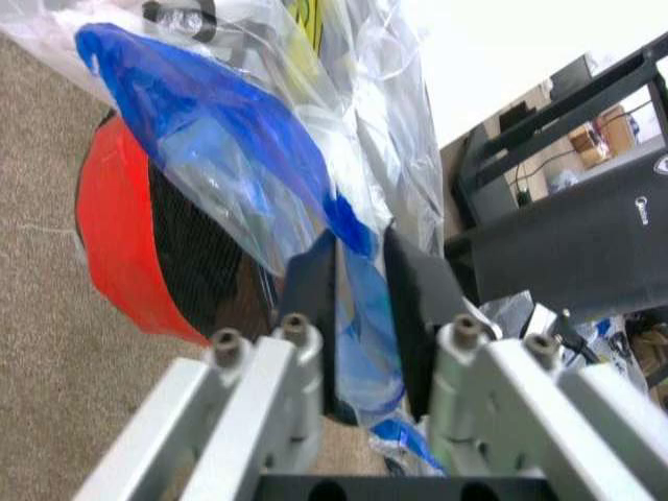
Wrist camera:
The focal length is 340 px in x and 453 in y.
[request] Which is farther out, the point at (620, 82) or the point at (42, 377)?
(A) the point at (620, 82)
(B) the point at (42, 377)
[reply] (A) the point at (620, 82)
[request] Please tell me the depth of the point at (646, 216) as seen from the camera.
(A) 9 inches
(B) 24 inches
(C) 15 inches
[reply] (B) 24 inches
[request] I'd like the distance from the camera to the point at (45, 413).
(A) 8 inches
(B) 14 inches
(C) 41 inches
(D) 24 inches
[reply] (B) 14 inches
[request] Check: the point at (63, 239) nearer than 7 inches to camera?
(A) No
(B) Yes
[reply] (A) No
